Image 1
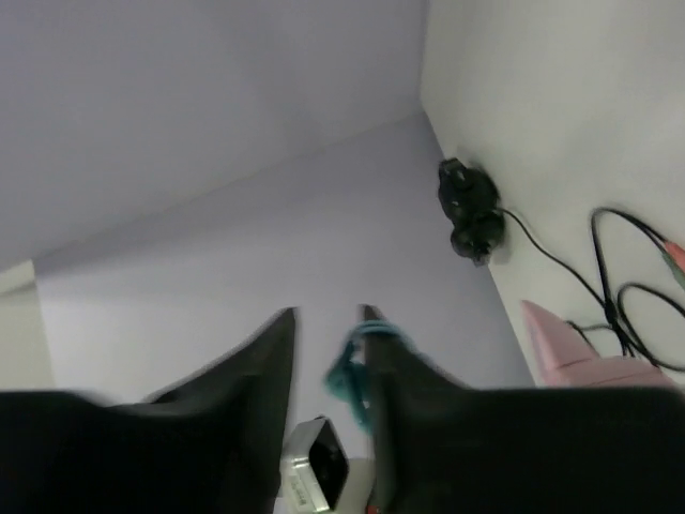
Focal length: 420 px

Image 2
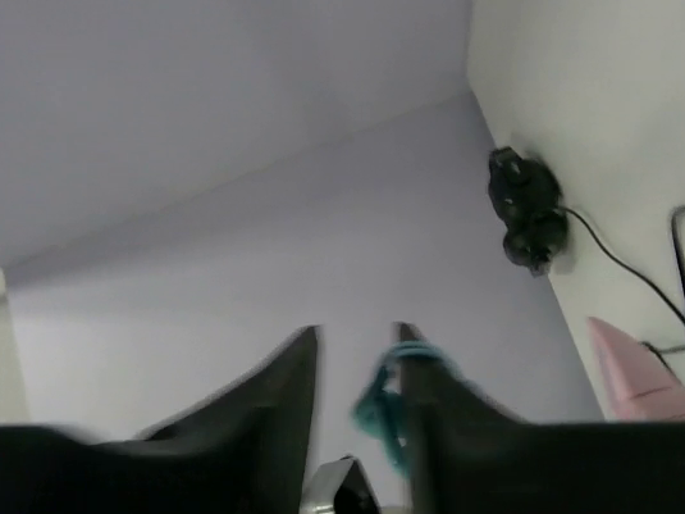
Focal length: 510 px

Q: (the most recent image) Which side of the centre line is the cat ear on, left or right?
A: right
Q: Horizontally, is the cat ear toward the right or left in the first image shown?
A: right
